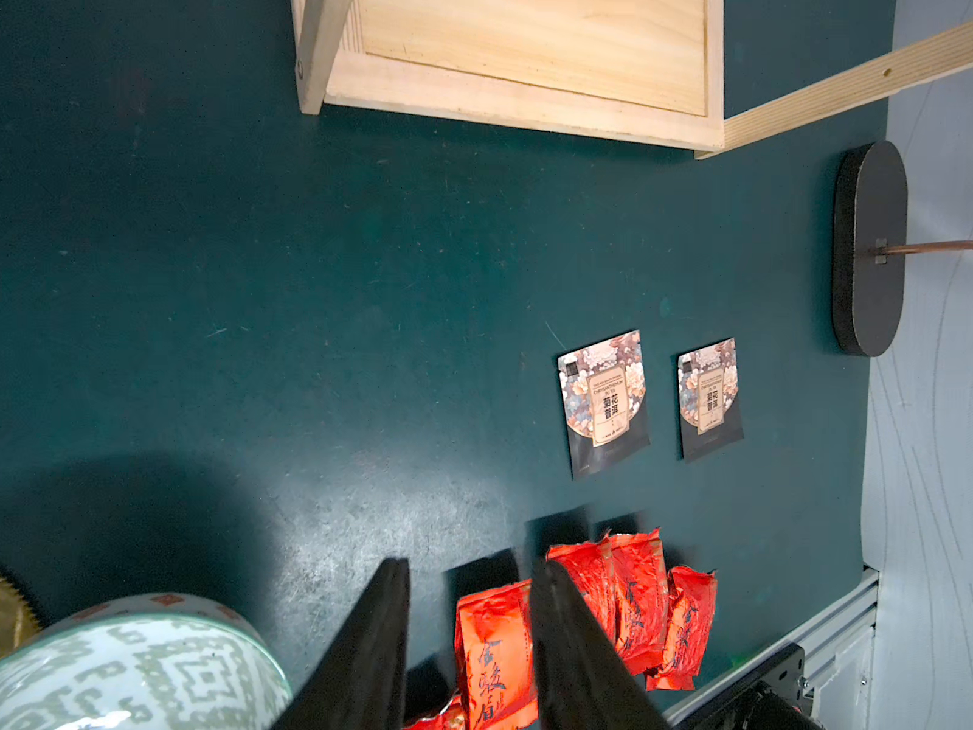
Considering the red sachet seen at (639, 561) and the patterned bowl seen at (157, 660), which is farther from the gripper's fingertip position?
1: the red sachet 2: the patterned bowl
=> 1
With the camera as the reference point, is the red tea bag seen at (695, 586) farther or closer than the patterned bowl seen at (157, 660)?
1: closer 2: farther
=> 2
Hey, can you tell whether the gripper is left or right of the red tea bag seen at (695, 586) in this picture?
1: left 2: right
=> 1
